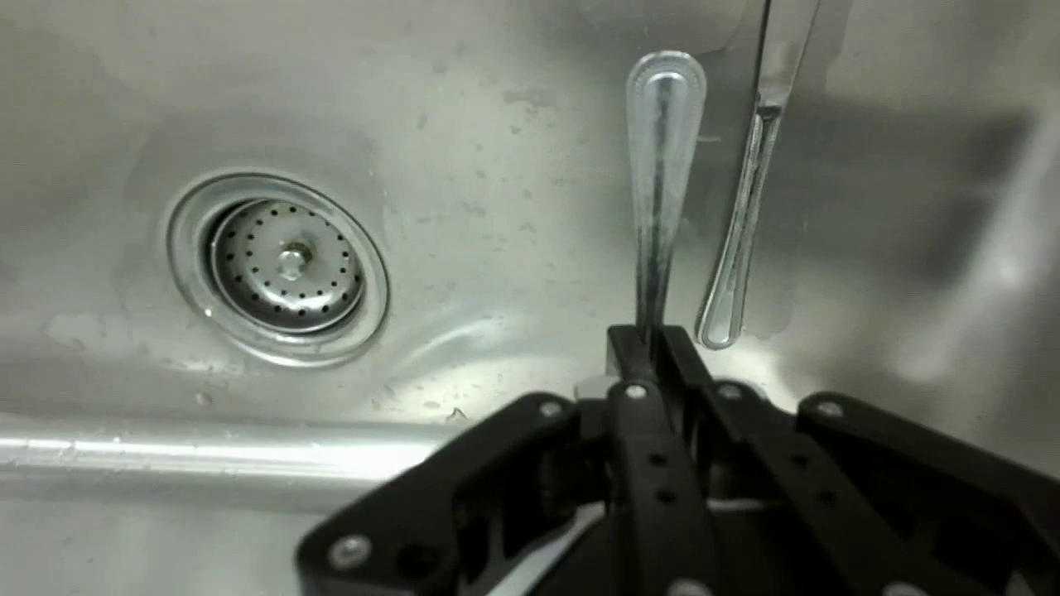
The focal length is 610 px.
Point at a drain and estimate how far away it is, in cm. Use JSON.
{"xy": [274, 257], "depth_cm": 32.7}
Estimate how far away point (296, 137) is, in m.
0.274
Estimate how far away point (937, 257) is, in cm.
28.5
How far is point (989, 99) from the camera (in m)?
0.243
